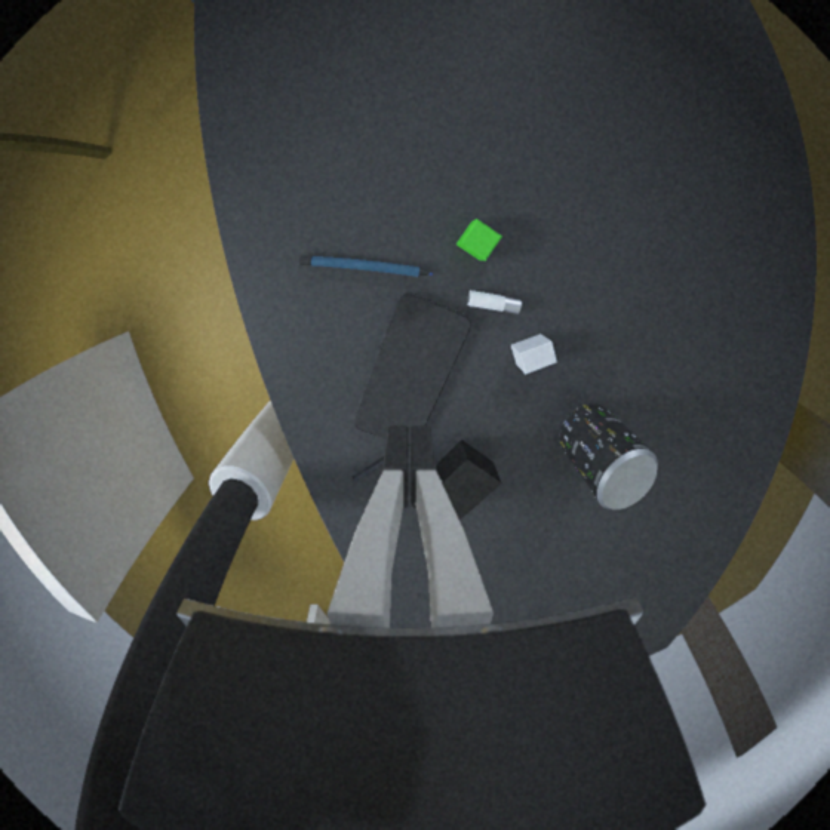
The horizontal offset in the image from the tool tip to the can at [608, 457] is 19 cm to the right.
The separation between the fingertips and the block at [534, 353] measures 20 cm.
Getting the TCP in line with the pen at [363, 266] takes 4 cm to the left and 8 cm up.
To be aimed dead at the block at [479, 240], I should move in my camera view up.
